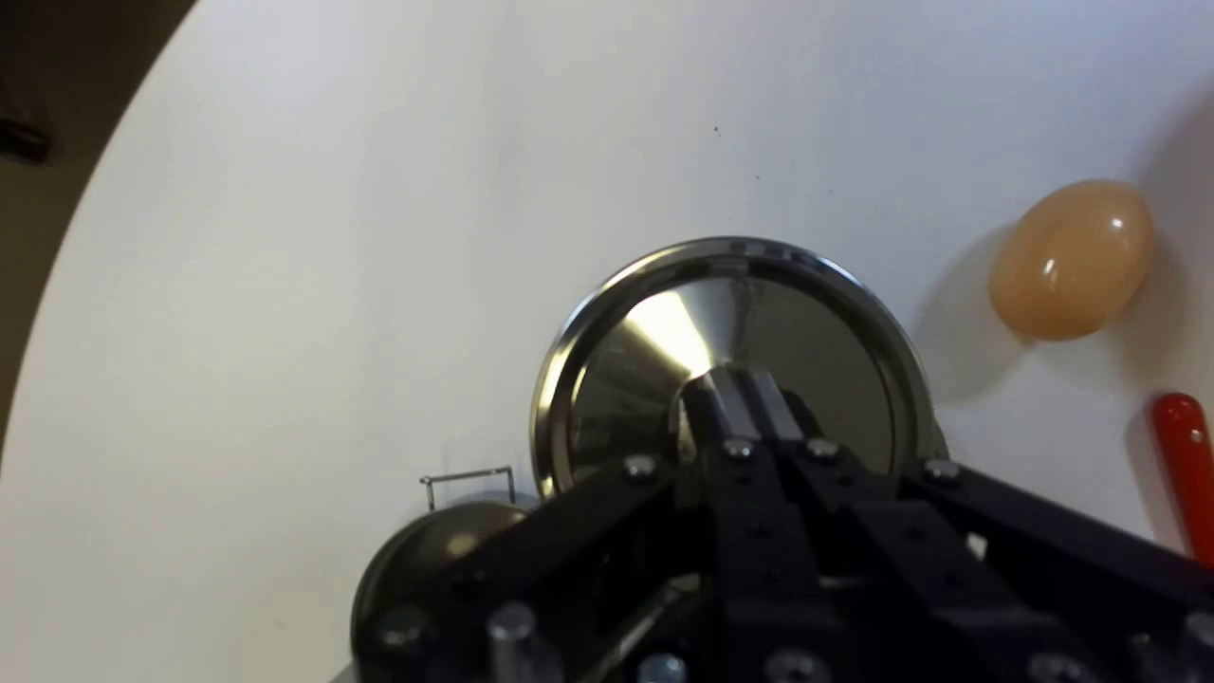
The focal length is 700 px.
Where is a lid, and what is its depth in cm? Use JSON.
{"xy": [759, 323], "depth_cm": 18.4}
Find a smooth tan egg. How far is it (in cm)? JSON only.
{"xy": [1072, 261], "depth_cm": 23.4}
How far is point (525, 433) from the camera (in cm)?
28.4
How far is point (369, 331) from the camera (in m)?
0.284
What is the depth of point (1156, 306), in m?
0.273
